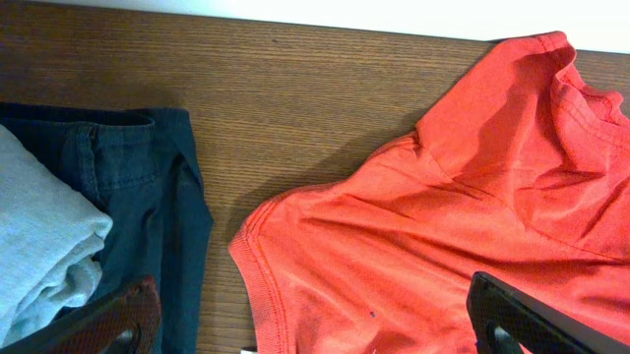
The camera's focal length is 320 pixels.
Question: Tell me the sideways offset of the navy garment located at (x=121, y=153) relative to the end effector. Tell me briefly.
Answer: Roughly 4.5 inches left.

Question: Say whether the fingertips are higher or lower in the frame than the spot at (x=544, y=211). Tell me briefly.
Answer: The fingertips are lower in the frame.

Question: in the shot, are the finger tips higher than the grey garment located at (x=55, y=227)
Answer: No.

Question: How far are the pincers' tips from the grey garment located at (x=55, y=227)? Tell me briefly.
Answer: Close to 5.6 inches.

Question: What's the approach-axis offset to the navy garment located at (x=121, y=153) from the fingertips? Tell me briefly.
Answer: Estimated 4.1 inches.

